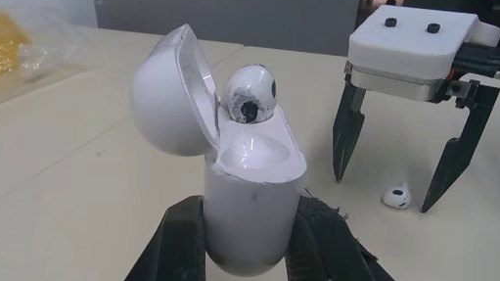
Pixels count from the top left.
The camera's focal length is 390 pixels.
open gripper how much for the earbud seen at 252,100? [mm] 10 millimeters.
what's the real distance the lid seen at 174,99 to the earbud seen at 252,100
[mm] 17 millimeters.
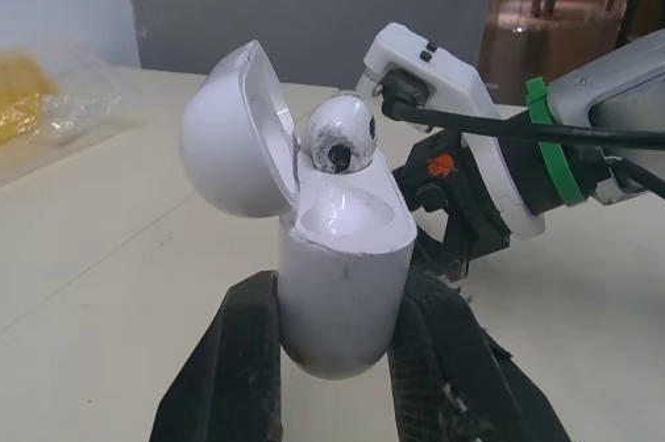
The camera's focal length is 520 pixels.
what's the real distance the earbud seen at 344,138 to the lid seen at 239,141
[mm] 19 millimeters.
